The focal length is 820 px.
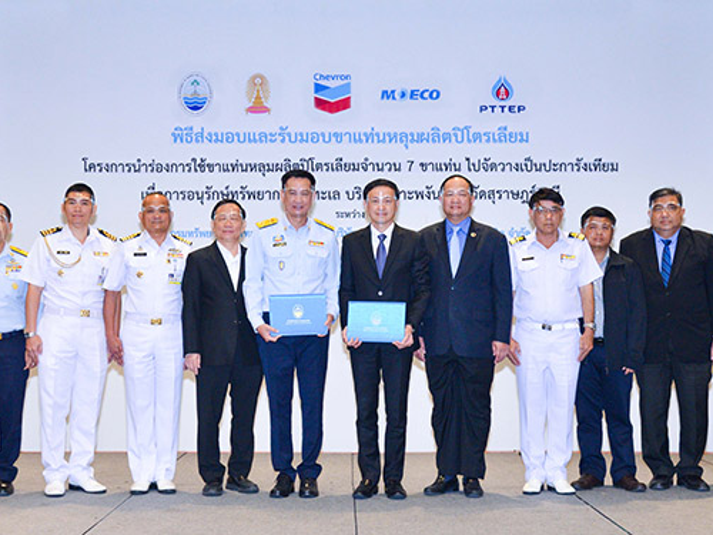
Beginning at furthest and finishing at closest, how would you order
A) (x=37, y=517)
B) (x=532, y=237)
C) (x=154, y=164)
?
(x=154, y=164) → (x=532, y=237) → (x=37, y=517)

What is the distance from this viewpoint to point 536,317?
4430 millimetres

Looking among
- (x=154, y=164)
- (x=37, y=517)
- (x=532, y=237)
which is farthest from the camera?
(x=154, y=164)

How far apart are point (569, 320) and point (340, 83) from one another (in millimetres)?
2930

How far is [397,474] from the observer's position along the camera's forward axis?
4.34 meters

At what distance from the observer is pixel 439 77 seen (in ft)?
21.1

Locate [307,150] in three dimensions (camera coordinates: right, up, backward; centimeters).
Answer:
(-39, 92, -641)

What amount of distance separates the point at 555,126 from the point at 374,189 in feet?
8.55

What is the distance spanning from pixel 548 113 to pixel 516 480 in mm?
2957

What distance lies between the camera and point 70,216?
4459 millimetres

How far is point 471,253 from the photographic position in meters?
4.36

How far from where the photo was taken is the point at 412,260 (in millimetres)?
4350

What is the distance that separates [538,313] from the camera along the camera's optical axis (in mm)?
4422

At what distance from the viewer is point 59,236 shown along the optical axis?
451cm

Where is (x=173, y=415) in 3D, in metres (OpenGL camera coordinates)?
(-1.02, -0.83, -4.52)

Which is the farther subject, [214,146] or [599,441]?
[214,146]

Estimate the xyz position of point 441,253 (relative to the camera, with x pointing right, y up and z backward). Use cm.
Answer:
(46, 8, -440)

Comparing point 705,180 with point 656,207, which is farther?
point 705,180

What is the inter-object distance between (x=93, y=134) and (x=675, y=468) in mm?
4772

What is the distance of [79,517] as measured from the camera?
3889mm

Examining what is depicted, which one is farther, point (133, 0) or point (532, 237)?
point (133, 0)

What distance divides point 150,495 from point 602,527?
7.66 feet

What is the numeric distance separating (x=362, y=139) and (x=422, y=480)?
2728 mm
